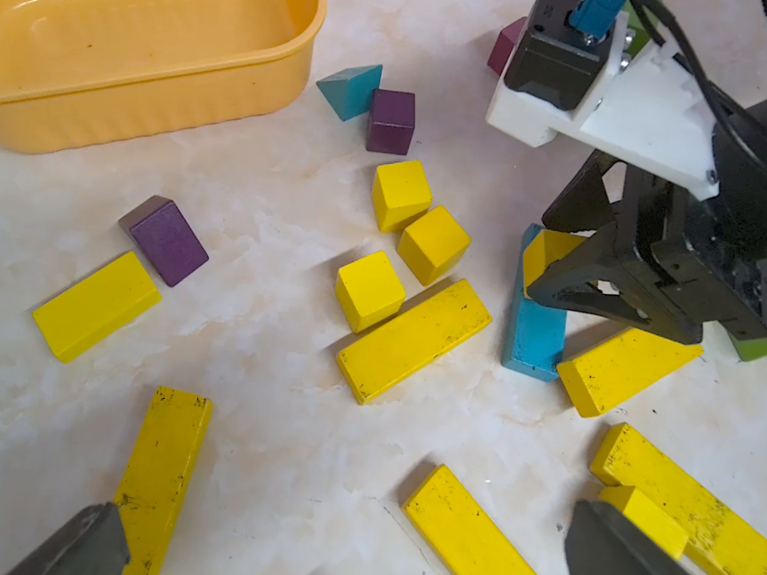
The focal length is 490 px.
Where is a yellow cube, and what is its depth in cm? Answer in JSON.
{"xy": [435, 241], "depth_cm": 29.1}
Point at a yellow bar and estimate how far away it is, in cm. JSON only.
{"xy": [154, 486], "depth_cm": 23.7}
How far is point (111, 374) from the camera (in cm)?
27.1
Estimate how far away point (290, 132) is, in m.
0.351
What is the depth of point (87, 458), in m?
0.252
